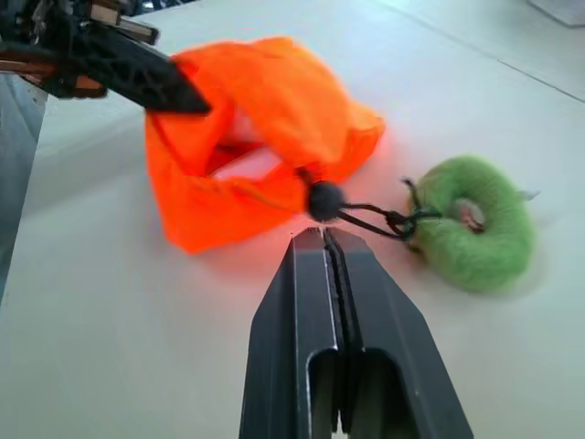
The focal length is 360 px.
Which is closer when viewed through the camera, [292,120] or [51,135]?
[292,120]

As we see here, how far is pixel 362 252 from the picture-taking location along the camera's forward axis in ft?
0.253

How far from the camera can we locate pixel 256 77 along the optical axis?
17.0cm

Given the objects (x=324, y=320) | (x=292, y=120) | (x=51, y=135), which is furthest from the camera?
(x=51, y=135)

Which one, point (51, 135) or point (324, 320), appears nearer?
point (324, 320)

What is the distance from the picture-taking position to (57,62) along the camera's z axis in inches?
7.36

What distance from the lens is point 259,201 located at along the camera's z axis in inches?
6.69

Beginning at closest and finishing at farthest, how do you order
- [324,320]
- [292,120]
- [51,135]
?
[324,320], [292,120], [51,135]

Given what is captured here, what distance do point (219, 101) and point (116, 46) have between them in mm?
60

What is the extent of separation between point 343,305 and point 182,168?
13.6 cm

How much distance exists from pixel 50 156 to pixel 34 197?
5.6cm

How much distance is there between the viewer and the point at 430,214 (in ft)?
0.588

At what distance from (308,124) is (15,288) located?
0.657 ft

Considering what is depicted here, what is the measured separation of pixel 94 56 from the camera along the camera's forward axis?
18.2cm

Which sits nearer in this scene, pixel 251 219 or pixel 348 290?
pixel 348 290

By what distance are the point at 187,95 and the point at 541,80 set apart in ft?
0.867

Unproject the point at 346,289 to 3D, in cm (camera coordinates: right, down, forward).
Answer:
(1.1, 1.3, 6.8)

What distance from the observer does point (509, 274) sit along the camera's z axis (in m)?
0.157

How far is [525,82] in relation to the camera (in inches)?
10.72

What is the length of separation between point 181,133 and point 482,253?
0.155 m

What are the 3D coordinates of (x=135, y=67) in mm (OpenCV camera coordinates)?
(-76, -77, 180)

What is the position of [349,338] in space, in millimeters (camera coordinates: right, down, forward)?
(10, 20, 61)

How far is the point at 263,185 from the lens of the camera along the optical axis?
0.167 metres
